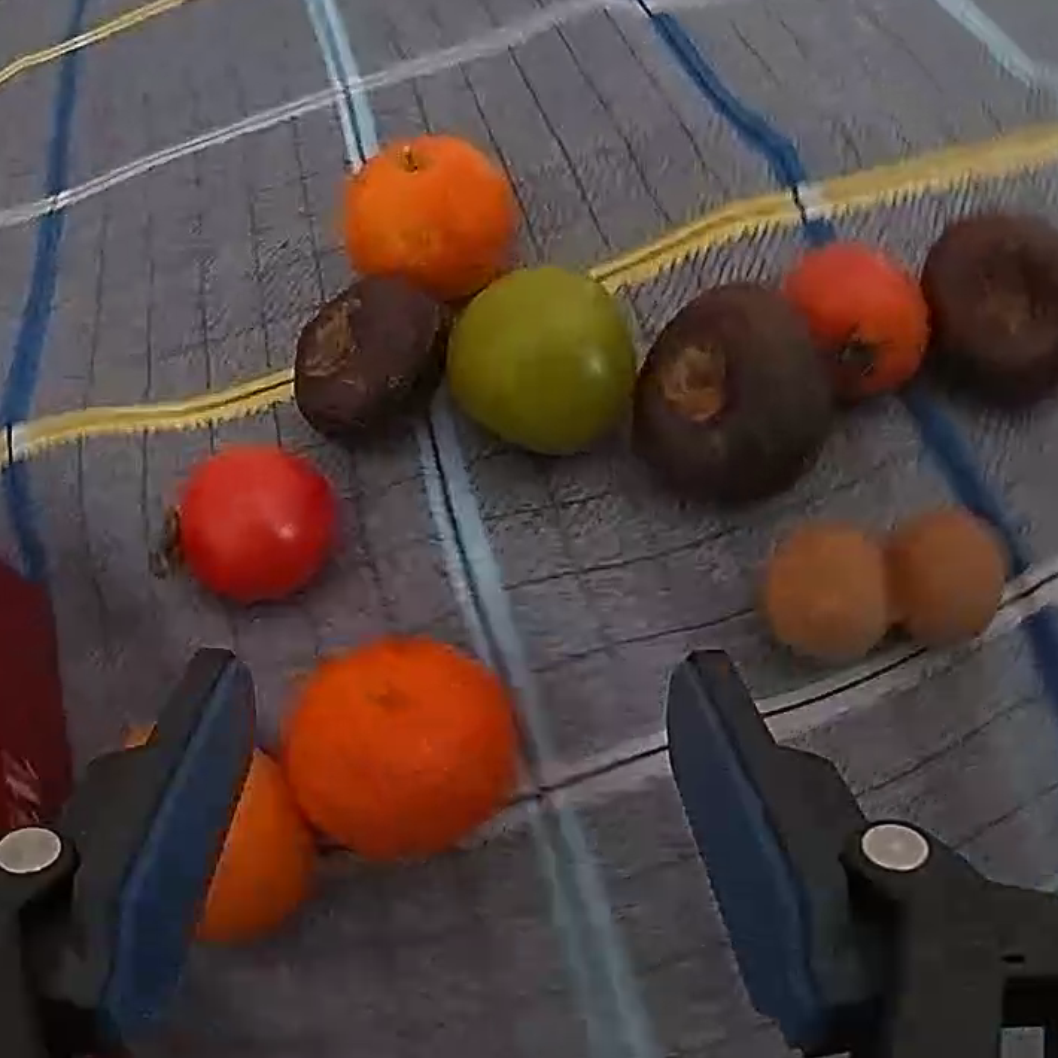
i need the depth for the large orange mandarin at 397,736

13.6 centimetres

Verify: width of the large orange mandarin at 397,736 > 5 centimetres? Yes or no?

no

